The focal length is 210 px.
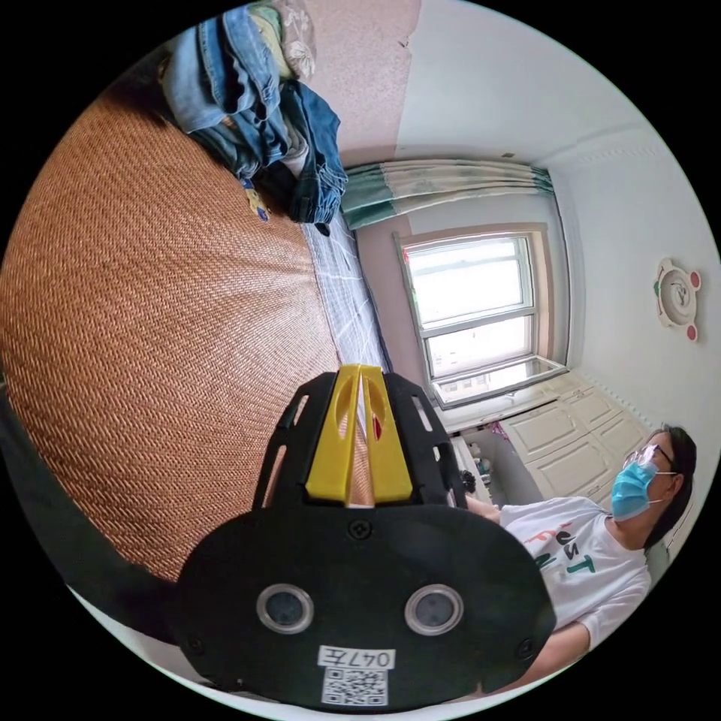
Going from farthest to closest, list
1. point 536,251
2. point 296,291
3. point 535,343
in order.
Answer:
point 535,343 > point 536,251 > point 296,291

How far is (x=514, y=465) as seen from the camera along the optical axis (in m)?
1.78

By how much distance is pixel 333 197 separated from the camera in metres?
0.49

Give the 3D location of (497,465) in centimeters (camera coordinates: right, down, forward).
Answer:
(167.7, 124.5, 213.0)

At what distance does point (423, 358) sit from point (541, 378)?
1909mm

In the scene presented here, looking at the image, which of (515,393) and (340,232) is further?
(515,393)

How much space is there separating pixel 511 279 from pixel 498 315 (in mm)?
650

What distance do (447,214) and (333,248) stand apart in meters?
2.05

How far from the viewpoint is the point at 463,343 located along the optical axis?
3.13m

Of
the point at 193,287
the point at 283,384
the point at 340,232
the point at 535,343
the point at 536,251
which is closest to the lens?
the point at 193,287

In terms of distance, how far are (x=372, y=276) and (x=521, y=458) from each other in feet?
8.76

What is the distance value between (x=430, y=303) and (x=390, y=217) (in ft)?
4.43

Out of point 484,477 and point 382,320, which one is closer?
point 484,477

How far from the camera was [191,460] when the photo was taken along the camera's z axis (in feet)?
0.47

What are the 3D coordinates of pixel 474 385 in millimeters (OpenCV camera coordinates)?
(1810, 334, 3136)

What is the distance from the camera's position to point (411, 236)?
7.418 ft

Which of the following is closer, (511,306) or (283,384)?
(283,384)

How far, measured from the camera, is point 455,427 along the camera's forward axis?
2.34 m

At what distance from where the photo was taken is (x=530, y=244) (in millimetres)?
2338

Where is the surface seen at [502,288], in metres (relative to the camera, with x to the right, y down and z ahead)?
(2.212, -1.202, 2.771)

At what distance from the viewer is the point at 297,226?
54.8 cm

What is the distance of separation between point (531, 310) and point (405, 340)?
2.36 m

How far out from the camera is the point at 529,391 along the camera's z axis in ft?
8.00
